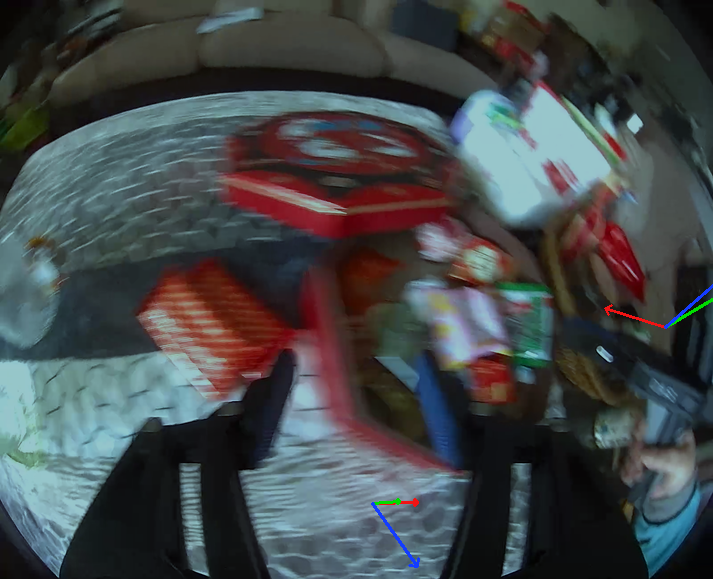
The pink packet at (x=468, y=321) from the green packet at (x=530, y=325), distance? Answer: 8.3 centimetres
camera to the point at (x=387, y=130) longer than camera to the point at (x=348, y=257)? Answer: yes
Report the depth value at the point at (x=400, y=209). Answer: The point at (x=400, y=209) sits about 20.1 centimetres away.
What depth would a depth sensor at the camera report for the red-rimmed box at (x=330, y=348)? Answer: About 17.9 centimetres from the camera.
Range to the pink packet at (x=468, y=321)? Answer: Close to 23.5 centimetres.
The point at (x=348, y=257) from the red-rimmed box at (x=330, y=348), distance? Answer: Just about 9.6 centimetres.
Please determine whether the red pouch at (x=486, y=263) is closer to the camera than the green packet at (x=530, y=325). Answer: no
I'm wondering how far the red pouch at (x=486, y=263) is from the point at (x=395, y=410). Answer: Roughly 18.7 centimetres.
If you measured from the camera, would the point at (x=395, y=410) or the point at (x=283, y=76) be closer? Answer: The point at (x=395, y=410), I think.
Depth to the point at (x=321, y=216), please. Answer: Approximately 19.3 centimetres.
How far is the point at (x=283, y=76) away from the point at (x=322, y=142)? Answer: The distance is about 71.0 centimetres.
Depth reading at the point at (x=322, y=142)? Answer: Depth: 24.9 centimetres.
